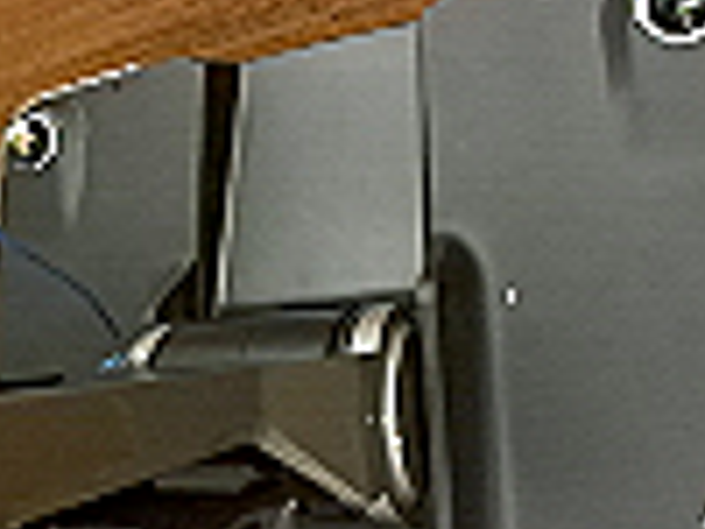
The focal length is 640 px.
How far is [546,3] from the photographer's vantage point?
43.6 cm

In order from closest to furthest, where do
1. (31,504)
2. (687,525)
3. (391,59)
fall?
(31,504)
(687,525)
(391,59)

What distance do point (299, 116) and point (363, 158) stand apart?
0.250 feet

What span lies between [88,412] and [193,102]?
399mm

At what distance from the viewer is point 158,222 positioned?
534 millimetres

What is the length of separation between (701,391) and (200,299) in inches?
14.12

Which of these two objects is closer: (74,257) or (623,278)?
(623,278)

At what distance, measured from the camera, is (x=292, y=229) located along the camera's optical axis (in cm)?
51.4

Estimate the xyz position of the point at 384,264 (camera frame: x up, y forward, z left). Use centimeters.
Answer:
(0.0, 47.0, -2.4)

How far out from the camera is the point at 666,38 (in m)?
0.395

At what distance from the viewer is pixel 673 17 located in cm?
39.2

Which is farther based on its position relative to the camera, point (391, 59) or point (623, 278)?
point (391, 59)

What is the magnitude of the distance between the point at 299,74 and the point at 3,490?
1.449 ft

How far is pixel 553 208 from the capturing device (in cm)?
40.7

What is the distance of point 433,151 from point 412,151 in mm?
43

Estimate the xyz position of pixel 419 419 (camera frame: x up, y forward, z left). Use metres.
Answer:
(-0.089, 0.362, -0.039)

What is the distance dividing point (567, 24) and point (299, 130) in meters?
0.227

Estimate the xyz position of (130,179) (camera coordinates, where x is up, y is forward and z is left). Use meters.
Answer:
(0.072, 0.555, 0.188)

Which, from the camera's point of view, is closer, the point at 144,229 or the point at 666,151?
the point at 666,151

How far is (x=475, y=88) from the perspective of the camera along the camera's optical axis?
0.443 m

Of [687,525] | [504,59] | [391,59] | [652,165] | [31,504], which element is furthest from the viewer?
[391,59]

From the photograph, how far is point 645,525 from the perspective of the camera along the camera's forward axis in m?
0.355

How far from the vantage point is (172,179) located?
0.537 metres
